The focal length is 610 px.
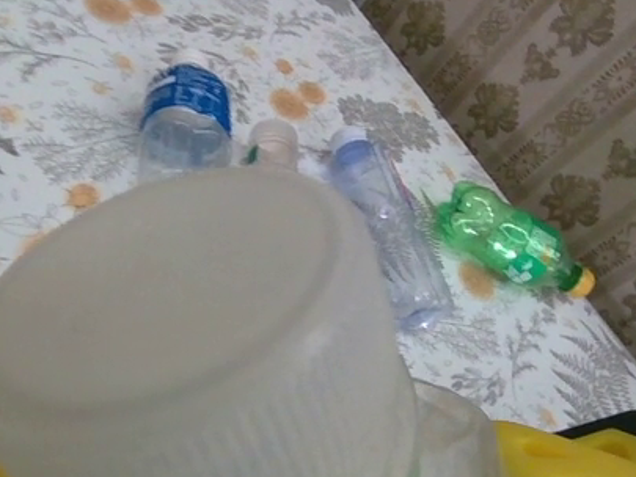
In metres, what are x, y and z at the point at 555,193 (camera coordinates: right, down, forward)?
(0.271, -0.051, 0.712)

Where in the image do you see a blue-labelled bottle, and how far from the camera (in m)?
(186, 121), 0.416 m

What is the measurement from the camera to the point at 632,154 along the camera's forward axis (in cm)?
64.4

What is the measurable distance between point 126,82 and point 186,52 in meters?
0.08

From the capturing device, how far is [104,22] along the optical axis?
0.51m

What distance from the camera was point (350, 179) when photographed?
1.675 ft

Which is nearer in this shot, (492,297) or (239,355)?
(239,355)

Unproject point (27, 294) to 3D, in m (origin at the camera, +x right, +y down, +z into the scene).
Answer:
(-0.029, 0.006, 0.059)

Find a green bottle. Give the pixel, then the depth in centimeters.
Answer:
(495, 234), 55.1 centimeters

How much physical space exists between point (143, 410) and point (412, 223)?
0.46 metres

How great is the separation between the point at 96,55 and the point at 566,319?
492mm

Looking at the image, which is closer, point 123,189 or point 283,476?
point 283,476

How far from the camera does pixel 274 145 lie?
46.3 centimetres

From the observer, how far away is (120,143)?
448mm

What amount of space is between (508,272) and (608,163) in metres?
0.20

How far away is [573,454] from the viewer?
0.08 meters

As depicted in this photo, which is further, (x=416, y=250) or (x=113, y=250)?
(x=416, y=250)

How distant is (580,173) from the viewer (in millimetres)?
686

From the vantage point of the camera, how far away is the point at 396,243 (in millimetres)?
495
